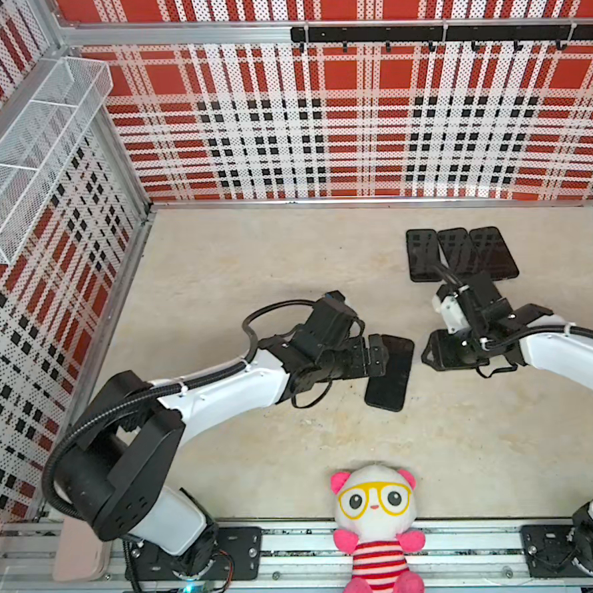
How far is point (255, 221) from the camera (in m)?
1.23
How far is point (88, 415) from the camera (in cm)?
46.5
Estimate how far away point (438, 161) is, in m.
1.21
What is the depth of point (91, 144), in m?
1.05
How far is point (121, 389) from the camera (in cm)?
46.8
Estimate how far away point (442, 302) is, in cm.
85.2
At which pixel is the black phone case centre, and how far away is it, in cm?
(425, 263), 113.2 cm
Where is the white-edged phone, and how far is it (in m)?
(490, 246), 1.145 m
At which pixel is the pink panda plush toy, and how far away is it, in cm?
(376, 503), 72.2 cm
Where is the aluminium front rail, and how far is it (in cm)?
(302, 554), 76.0 cm
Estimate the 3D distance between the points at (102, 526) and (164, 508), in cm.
13.1
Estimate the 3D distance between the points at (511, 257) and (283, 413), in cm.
60.4
